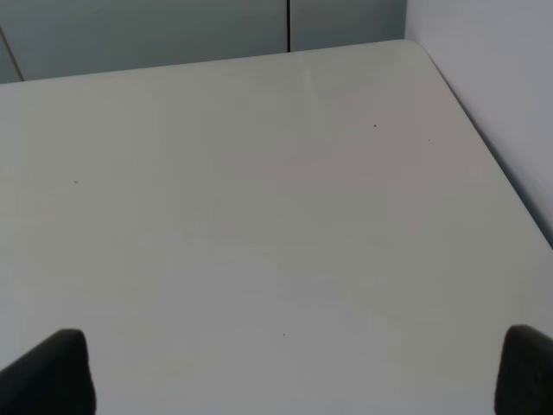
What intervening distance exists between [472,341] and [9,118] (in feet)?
1.776

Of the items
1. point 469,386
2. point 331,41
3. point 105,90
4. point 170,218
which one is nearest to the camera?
point 469,386

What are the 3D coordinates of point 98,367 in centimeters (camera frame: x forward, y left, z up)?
(39.1, 13.2, -11.7)

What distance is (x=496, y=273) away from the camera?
0.442 metres

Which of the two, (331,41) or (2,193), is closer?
(2,193)

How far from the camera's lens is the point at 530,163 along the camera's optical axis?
1.696ft

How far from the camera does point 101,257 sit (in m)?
0.461

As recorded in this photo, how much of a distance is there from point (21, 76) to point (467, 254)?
0.732 metres

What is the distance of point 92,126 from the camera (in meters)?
0.597

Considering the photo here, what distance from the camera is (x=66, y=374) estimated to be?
114mm

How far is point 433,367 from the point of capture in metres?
0.384

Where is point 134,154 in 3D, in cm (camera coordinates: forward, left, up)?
(55.8, 15.2, 5.7)

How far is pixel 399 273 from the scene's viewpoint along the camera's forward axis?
44.4 cm

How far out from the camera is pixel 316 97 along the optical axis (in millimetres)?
632

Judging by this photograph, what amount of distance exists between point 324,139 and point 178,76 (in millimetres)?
226

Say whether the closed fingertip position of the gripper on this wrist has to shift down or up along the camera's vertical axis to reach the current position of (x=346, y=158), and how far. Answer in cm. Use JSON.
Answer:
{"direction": "up", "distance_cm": 8.2}

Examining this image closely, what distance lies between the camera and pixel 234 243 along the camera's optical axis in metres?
0.470

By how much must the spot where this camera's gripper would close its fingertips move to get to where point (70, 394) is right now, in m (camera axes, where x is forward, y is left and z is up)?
(-0.004, 0.048, -0.011)

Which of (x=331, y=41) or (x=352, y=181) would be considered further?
(x=331, y=41)

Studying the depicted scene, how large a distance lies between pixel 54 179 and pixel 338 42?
50.4 centimetres

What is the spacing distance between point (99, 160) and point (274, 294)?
25.0 cm

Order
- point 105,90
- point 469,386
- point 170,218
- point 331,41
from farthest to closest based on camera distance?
point 331,41 → point 105,90 → point 170,218 → point 469,386

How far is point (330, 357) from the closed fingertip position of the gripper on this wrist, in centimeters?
28.6

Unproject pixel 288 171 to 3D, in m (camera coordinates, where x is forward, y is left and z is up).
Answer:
(0.535, -0.010, 0.038)

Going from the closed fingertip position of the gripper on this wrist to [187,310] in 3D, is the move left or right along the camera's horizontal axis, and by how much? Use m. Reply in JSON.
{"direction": "left", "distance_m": 0.075}

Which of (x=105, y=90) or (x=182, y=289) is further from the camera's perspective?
(x=105, y=90)

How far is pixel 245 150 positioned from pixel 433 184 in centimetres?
19.5
